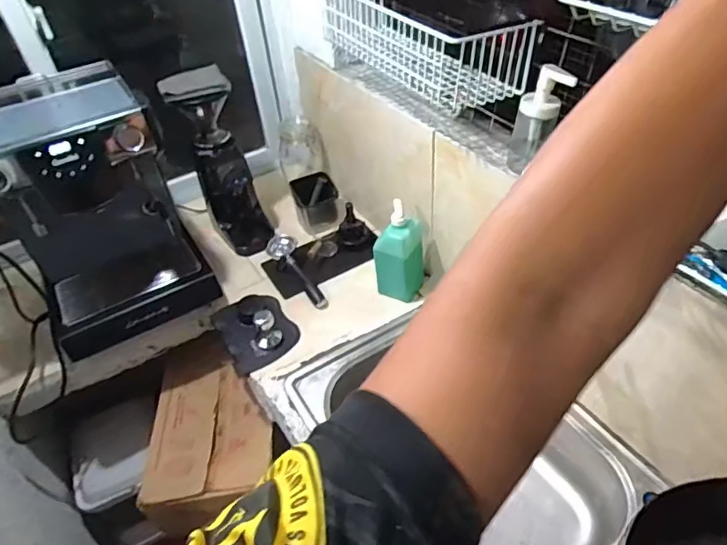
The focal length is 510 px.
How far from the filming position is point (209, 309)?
1.240 meters

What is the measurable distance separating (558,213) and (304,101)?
54.95 inches

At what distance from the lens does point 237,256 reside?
52.91 inches

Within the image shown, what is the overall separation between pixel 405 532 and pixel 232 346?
40.23 inches

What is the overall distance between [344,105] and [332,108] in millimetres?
81

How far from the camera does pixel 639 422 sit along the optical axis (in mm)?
843

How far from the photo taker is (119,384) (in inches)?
49.25

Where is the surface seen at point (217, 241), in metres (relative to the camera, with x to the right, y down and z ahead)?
(-0.388, -0.082, 1.363)

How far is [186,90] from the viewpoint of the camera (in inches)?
48.49

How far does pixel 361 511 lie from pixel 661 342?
71.5 cm

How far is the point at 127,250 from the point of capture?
1268 mm

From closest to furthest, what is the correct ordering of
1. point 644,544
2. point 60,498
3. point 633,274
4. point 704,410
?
point 633,274 < point 644,544 < point 704,410 < point 60,498

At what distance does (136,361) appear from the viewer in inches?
48.71

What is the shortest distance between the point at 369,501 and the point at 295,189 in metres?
1.292

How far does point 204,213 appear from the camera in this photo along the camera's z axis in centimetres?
153.6

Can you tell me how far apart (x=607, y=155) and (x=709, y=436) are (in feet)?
2.427

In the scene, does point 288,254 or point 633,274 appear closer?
point 633,274

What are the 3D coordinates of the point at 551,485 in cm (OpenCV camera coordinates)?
(35.7, 40.6, 97.3)

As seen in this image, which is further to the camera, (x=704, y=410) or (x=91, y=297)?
(x=91, y=297)

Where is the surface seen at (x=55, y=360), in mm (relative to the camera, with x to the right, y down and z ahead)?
(-678, 193, 1130)

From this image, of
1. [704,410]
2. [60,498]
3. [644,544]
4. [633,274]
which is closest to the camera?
[633,274]

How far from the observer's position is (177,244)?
1.224 meters

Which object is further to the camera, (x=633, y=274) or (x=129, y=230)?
(x=129, y=230)
